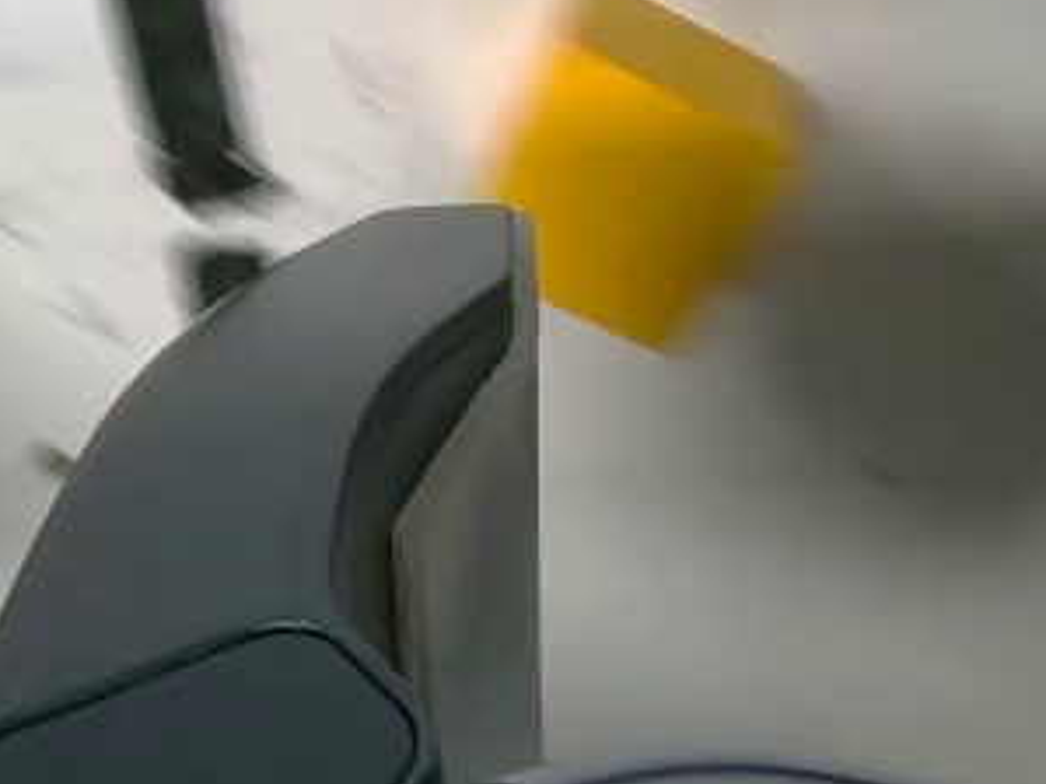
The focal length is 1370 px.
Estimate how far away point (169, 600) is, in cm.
7.8
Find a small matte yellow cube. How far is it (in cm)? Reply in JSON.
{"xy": [648, 155], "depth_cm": 20.1}
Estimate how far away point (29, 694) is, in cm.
7.3
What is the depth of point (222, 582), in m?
0.078
